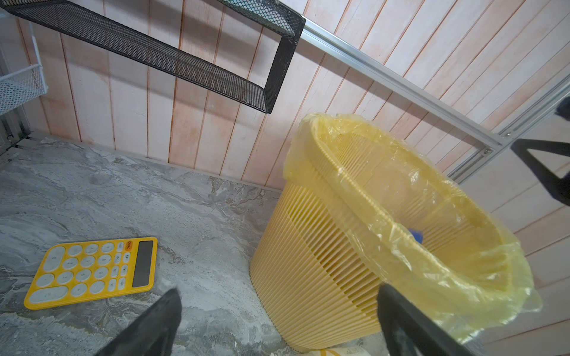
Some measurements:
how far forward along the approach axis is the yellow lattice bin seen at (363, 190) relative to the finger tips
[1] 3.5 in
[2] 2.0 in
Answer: [1]
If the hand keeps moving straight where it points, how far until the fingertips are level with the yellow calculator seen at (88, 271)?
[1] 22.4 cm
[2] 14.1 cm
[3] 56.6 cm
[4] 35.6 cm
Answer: [2]
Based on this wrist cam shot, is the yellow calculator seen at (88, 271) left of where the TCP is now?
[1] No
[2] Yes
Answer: [2]
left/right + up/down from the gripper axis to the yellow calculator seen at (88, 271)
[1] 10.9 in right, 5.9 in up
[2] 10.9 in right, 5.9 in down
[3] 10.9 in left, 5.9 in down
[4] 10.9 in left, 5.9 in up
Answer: [3]
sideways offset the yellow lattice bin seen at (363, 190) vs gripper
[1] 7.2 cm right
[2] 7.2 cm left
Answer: [1]
